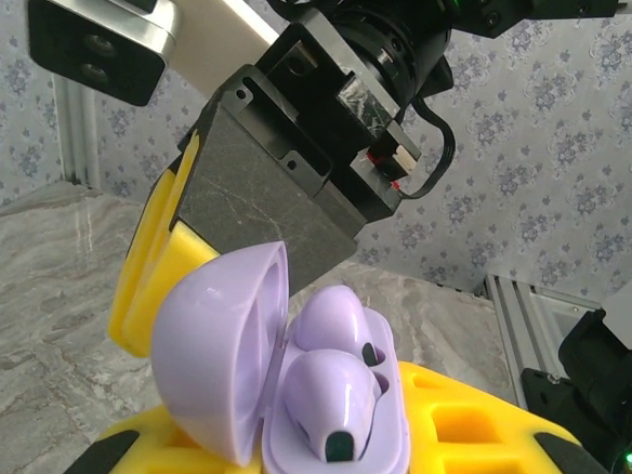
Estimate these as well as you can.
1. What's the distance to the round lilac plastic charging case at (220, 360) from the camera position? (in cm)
5.4
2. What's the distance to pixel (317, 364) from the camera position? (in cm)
6.1
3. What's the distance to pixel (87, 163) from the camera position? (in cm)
75.5
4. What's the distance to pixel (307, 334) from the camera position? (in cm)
7.1
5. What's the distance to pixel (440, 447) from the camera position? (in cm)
6.0
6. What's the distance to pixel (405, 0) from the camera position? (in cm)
16.4
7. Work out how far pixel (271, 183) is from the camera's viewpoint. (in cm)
11.9
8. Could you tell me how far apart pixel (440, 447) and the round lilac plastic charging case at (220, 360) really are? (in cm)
3.3
